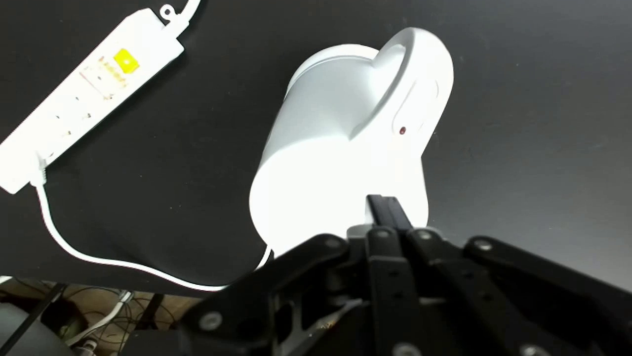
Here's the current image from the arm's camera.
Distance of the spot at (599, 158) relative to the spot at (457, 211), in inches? Straight line: 6.2 in.
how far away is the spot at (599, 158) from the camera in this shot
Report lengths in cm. Approximately 39.6 cm.
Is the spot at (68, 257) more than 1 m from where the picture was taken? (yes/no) No.
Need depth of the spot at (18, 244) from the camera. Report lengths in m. I'd estimate 0.593 m.
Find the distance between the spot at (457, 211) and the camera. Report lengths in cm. Roughly 46.2 cm.
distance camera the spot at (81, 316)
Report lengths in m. 2.250 m from the camera.
